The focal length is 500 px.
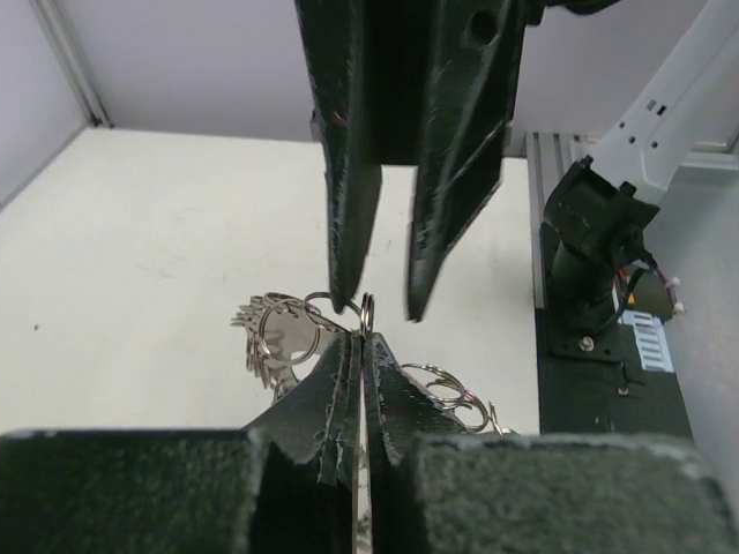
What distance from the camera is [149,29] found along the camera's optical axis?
29.23 inches

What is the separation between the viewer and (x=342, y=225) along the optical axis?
0.169 metres

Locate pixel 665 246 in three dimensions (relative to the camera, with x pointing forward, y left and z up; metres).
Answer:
(0.584, -0.347, 0.036)

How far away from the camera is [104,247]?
604mm

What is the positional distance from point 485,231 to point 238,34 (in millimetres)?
458

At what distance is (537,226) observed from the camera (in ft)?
2.001

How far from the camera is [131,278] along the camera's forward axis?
56.7 centimetres

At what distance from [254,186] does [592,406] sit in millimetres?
485

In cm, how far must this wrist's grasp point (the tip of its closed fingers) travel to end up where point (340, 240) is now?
4.0

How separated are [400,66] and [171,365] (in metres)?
0.413

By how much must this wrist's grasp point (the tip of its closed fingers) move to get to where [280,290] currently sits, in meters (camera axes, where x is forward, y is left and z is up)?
(0.402, 0.096, 0.005)

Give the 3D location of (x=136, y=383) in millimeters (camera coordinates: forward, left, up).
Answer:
(475, 222, -102)

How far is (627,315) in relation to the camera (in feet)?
1.704

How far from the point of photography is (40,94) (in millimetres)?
738

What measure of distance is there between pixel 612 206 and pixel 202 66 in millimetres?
635

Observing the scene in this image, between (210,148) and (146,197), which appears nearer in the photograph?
(146,197)

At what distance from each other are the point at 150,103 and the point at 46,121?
0.158m

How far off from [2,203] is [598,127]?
2.755 ft

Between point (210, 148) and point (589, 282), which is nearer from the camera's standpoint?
point (589, 282)

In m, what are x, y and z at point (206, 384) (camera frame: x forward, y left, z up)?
(0.473, 0.155, -0.102)

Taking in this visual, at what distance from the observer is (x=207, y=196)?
2.177 ft

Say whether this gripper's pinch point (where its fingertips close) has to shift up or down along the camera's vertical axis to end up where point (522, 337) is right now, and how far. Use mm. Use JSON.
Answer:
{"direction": "down", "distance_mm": 41}

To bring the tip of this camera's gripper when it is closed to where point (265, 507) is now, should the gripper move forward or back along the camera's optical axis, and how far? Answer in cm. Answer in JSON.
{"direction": "back", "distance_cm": 11.3}

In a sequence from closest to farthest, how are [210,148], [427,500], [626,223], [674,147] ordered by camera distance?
[427,500], [674,147], [626,223], [210,148]

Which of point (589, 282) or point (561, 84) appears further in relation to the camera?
point (561, 84)

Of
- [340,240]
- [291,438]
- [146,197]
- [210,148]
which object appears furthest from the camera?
[210,148]

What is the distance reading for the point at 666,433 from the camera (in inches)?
16.90
